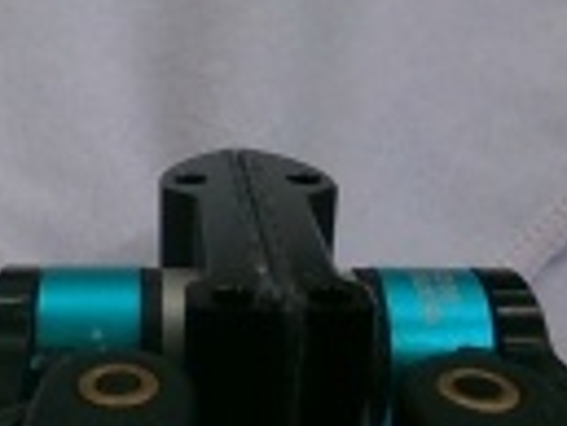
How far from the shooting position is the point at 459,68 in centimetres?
19.4

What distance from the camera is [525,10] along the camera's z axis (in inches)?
8.28

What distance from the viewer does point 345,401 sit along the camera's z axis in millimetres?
83

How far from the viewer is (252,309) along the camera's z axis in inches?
3.18

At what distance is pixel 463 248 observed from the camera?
0.544 ft

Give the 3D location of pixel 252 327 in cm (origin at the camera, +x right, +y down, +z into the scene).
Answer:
(-0.3, 1.0, 8.1)

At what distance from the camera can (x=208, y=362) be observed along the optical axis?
0.267ft

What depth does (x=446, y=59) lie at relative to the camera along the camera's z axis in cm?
19.4

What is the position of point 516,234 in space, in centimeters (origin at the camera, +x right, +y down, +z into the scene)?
(3.9, 0.4, 17.0)

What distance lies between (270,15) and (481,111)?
0.146ft

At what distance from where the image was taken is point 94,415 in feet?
0.22

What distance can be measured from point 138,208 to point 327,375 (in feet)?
0.25

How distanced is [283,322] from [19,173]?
0.275ft

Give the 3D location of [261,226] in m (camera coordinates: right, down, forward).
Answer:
(-0.002, 0.001, 0.095)

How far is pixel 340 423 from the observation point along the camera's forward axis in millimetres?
83

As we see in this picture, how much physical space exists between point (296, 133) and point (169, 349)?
9.2 cm

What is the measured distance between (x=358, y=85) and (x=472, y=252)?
0.04 metres

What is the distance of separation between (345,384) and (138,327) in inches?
0.73
